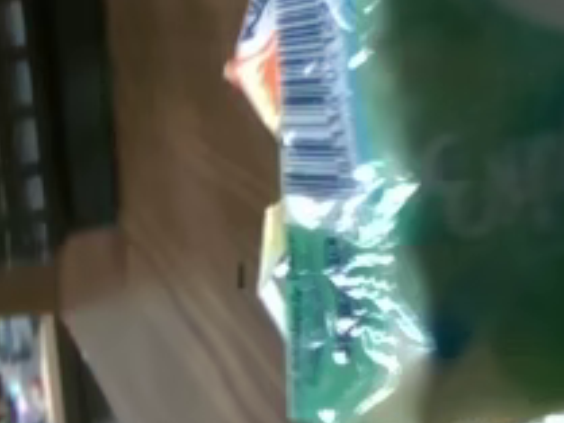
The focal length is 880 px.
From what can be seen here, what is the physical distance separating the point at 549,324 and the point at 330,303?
2.6cm

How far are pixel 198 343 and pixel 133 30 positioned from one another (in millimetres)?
176

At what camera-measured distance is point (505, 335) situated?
0.098m

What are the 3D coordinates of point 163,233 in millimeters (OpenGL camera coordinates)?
(-62, -12, -501)

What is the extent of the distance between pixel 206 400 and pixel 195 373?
0.020m

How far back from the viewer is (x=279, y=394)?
36.1cm

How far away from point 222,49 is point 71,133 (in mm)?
237

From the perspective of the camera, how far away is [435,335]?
0.309 feet

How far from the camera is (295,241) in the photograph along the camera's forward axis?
0.358 feet

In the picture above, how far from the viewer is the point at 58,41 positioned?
56.3 centimetres

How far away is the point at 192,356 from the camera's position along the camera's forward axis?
482 mm

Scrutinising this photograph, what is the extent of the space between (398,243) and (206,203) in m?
0.327

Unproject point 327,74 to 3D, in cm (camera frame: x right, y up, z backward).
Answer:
(0.5, 1.5, -9.9)

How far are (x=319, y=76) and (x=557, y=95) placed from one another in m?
0.028

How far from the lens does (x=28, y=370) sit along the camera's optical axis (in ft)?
6.802

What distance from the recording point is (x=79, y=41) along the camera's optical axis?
22.28 inches

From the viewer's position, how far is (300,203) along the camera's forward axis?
0.352 feet

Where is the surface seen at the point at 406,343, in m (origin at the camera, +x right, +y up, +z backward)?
(0.014, -0.014, -0.095)
